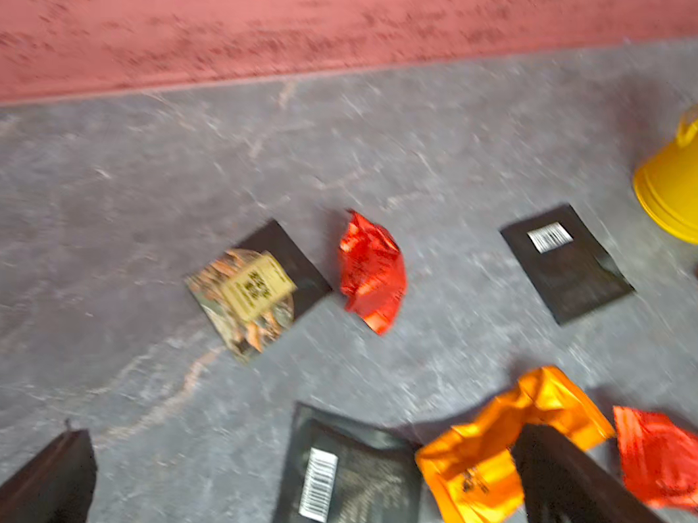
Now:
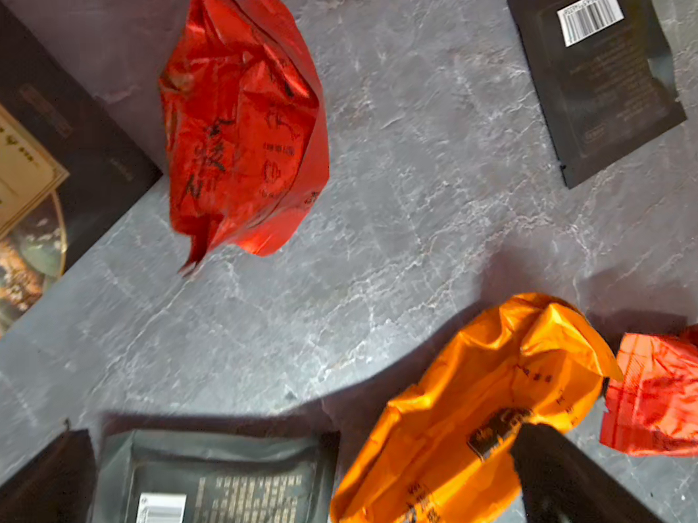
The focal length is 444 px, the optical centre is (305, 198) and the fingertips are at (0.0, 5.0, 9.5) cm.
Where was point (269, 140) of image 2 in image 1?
[381, 267]
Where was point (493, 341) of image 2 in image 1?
[516, 401]
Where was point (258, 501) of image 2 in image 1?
[377, 472]
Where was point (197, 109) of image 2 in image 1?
[351, 256]
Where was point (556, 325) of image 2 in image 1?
[553, 385]
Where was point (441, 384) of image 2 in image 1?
[487, 424]
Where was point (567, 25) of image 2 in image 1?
[536, 241]
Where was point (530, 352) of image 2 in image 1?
[544, 408]
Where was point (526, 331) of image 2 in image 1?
[537, 393]
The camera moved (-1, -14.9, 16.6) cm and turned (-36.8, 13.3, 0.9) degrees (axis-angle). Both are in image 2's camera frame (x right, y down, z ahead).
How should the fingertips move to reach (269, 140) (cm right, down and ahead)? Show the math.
Same point in image 1: (381, 267)
Lens distortion: small, but non-square pixels can throw off triangulation
Estimated depth ≈ 12.9 cm
Right of the camera = (x - centre x) × depth / focal length = (269 - 305) × 12.9 / 444 = -1.0 cm
Down from the camera = (y - centre y) × depth / focal length = (140 - 198) × 12.9 / 444 = -1.7 cm
From the fingertips = (right, down, depth) - fingertips = (-1.0, -1.7, 12.9) - (0.0, 5.0, 9.5) = (-1.0, -6.7, 3.4) cm
Between the fingers? no
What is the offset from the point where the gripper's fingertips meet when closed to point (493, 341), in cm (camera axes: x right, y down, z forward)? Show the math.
Same point in image 1: (516, 401)
Lens distortion: small
With the camera's turn undone = (516, 401) rotated by (36.8, -13.3, -0.9) degrees = (389, 95)
Parallax in y = 95 - 341 = -246 px
Pixels from centre = 95 - 198 = -103 px
Depth = (focal length × move down - pixels from centre × move ahead) / parallax = (444 × (-14.9) - (-103) × 16.6) / (-246) = (-6615.6 - (-1709.8)) / (-246) = -4905.8 / (-246) = 19.9 cm
Right of the camera ≈ 8.4 cm
Down from the camera ≈ 6.0 cm
From the fingertips = (right, down, depth) - fingertips = (8.4, 6.0, 19.9) - (0.0, 5.0, 9.5) = (8.4, 1.0, 10.4) cm
Between the fingers? no
